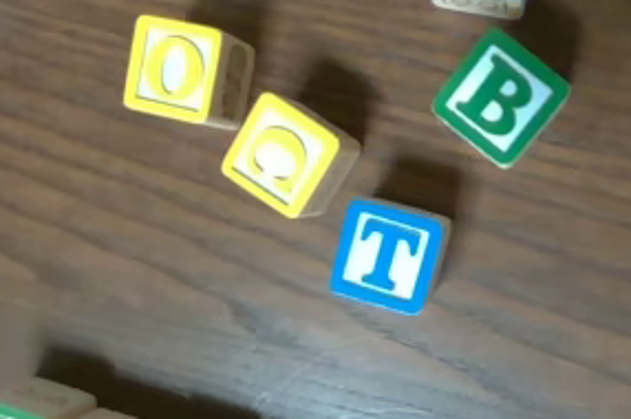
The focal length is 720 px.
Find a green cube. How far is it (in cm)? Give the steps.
Position in the image: (501, 98)
Opposite edges: (466, 140), (533, 58)
Size in the image = sqrt((533 - 466)**2 + (140 - 58)**2) = 106 px
Actual size ~ 3.0 cm
Depth = focal length * actual size / size in the image = 720 * 3.0 / 106 = 20.4 cm
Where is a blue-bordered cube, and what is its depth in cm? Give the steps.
Position in the image: (393, 234)
Opposite edges: (375, 306), (402, 206)
Size in the image = sqrt((402 - 375)**2 + (306 - 206)**2) = 104 px
Actual size ~ 3.2 cm
Depth = focal length * actual size / size in the image = 720 * 3.2 / 104 = 22.2 cm
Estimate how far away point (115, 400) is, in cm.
27.8
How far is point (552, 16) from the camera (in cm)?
23.1
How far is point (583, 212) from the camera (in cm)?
23.7
